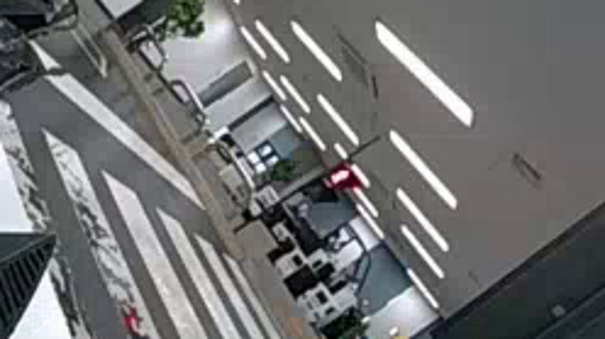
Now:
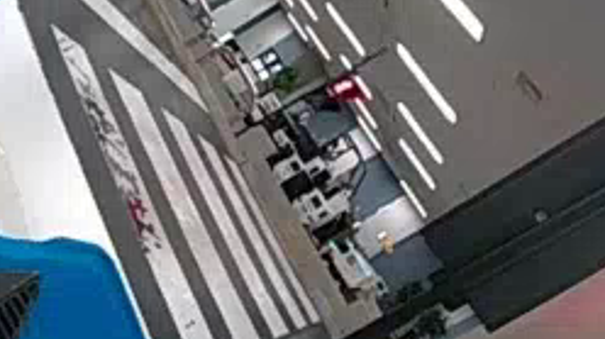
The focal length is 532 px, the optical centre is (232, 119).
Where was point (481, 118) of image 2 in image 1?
[481, 202]
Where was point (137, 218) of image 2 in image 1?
[133, 328]
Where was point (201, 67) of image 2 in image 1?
[196, 163]
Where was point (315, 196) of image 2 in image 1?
[320, 291]
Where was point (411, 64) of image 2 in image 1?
[405, 150]
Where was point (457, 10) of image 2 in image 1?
[444, 96]
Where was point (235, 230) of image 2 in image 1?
[238, 334]
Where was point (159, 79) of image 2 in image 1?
[154, 178]
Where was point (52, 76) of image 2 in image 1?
[44, 183]
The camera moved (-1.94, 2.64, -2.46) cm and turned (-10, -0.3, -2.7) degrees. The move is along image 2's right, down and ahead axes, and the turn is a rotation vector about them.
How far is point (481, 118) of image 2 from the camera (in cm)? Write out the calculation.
Match in image 1: (481, 202)
Lens distortion: small
Without the rotation = (481, 202) rotated by (10, 0.3, 2.7) degrees = (479, 120)
Disparity in x = 479 - 481 = -2 px, too small to triangulate
Depth by eye ≈ 550.8 cm
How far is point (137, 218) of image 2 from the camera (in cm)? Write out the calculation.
Match in image 1: (133, 328)
Lens distortion: small
Without the rotation = (133, 328) rotated by (10, 0.3, 2.7) degrees = (134, 222)
Disparity in y = 222 - 218 = 4 px, too small to triangulate
Depth by eye ≈ 292.0 cm
